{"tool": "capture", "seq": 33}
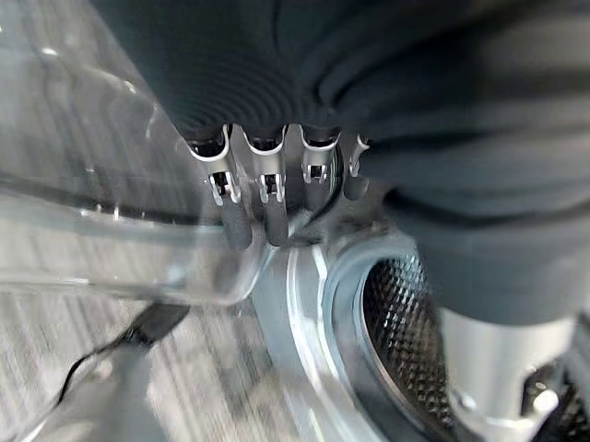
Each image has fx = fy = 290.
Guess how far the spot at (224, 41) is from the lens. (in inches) ~2.4 inches
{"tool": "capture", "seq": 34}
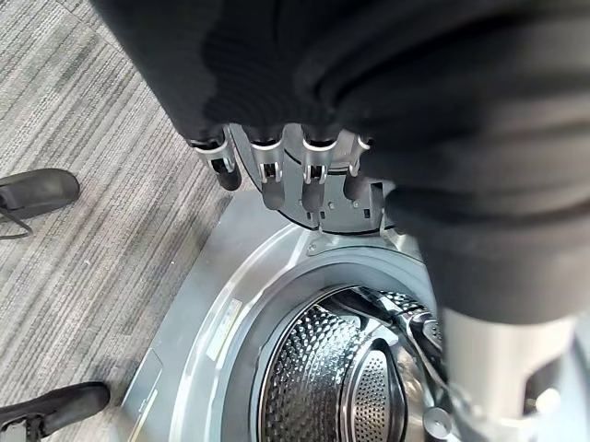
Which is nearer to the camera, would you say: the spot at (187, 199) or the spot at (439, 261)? the spot at (439, 261)
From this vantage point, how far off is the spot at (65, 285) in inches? ~19.6 inches
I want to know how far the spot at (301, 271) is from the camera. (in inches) ~15.6 inches
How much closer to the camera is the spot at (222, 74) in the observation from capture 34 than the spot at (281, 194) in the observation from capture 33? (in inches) 3.6 inches
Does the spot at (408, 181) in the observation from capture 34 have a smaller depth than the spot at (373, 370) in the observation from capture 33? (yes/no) yes
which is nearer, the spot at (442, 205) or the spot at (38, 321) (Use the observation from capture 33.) the spot at (442, 205)
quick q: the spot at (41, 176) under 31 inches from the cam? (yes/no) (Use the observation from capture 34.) yes
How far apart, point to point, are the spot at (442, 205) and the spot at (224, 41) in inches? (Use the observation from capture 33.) ~2.3 inches
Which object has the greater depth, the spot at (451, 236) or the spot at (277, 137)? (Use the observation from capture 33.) the spot at (277, 137)
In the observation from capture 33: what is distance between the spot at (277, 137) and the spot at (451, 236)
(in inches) ~3.2 inches
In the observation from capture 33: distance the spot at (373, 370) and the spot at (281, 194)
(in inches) ~17.9 inches
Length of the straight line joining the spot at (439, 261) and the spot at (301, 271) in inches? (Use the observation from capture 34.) ~13.1 inches
